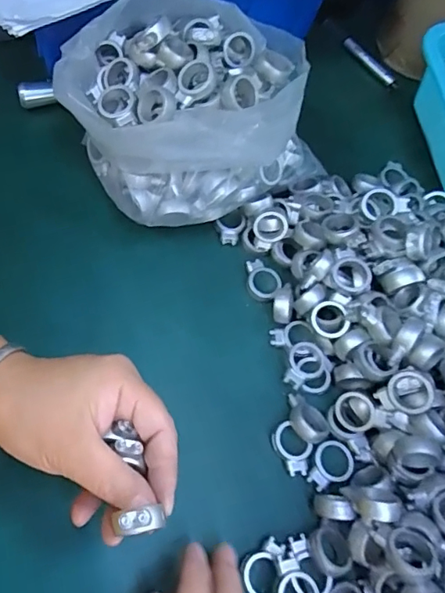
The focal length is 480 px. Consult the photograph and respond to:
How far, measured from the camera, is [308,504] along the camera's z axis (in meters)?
0.337

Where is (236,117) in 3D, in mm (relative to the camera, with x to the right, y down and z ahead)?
(7, -113, 297)

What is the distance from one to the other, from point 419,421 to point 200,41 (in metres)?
0.290

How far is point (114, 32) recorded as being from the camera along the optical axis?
0.343m

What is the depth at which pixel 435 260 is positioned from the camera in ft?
1.183

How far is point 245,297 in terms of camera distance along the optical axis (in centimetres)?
38.1

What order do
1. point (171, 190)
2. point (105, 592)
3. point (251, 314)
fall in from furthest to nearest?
point (251, 314)
point (171, 190)
point (105, 592)

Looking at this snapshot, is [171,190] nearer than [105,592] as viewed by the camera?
No

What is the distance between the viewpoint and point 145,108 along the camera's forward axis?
0.307m

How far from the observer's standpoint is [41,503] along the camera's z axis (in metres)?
0.299

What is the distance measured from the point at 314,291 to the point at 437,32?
257 mm

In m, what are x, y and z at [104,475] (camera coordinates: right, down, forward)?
(-0.060, 0.087, 0.239)

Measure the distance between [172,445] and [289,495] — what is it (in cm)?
11.8

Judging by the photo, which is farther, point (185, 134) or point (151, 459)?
point (185, 134)

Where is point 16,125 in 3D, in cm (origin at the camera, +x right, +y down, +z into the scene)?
(-19.0, -15.8, 40.7)

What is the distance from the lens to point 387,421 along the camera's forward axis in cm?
34.0

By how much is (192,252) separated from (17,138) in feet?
0.632

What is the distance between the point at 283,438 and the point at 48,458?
166 mm

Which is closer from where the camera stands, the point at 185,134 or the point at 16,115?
the point at 185,134

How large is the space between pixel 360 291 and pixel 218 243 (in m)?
0.113

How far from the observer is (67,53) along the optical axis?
0.317 meters

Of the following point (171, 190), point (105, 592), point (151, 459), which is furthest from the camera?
point (171, 190)

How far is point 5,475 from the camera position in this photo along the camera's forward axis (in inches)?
11.77
